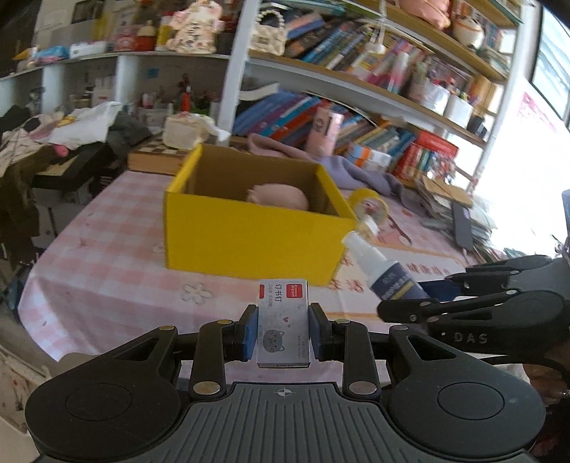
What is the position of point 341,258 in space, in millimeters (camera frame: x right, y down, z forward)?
(75, 16, 361)

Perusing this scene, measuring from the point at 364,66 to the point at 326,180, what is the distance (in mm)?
557

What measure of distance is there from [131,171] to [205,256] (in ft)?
1.27

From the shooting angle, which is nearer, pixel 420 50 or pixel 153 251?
pixel 153 251

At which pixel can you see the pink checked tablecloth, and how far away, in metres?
(107,270), 0.304 metres

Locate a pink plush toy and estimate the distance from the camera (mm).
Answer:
(281, 196), 455 mm

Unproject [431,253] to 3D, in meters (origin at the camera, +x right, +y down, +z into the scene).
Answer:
(0.355, 0.017, 0.580)

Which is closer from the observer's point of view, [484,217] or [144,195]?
[144,195]

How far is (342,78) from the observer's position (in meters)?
0.68

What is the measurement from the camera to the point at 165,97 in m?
0.82

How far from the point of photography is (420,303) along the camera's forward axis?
0.16 meters

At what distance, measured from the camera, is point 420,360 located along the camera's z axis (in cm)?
6.7

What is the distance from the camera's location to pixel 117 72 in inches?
23.66

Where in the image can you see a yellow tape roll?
(367, 203)

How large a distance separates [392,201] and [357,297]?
1.686ft

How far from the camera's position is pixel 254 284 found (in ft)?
1.19

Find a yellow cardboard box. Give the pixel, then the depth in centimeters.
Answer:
[249,235], 32.0 centimeters

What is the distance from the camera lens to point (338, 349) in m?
0.10

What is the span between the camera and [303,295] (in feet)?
0.50

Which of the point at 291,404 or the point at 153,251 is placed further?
the point at 153,251

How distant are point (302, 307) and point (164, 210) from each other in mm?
223
